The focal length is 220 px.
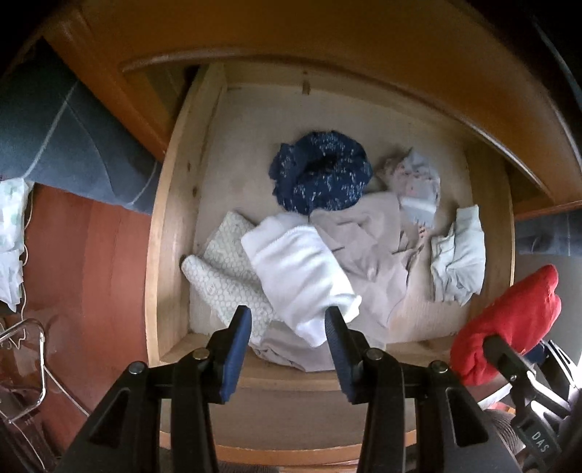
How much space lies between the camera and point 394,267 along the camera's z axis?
193 mm

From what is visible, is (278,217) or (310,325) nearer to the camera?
(310,325)

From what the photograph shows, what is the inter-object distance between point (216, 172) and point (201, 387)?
7.52 inches

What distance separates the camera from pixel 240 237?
190 millimetres

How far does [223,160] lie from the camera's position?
0.666 ft

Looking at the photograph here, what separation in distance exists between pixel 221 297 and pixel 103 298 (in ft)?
1.648

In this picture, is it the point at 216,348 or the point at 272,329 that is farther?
the point at 272,329

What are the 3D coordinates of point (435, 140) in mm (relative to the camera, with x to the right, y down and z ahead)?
(201, -148, 229)

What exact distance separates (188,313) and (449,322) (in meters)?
0.306

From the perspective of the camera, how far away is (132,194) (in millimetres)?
174

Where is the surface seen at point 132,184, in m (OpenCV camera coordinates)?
(-0.143, -0.060, 0.164)

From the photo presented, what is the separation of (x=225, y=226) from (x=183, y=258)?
46 mm

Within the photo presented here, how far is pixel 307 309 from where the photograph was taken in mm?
140

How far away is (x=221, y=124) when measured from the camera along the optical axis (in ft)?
0.668

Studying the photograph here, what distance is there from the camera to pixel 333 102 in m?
0.217

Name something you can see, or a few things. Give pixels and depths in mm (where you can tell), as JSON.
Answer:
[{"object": "wire rack", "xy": [26, 364]}, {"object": "open wooden drawer", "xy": [160, 255], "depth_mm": 132}, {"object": "beige garment", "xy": [367, 255], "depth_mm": 201}]

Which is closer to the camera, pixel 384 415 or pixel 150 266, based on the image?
pixel 384 415

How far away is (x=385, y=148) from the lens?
0.718 feet
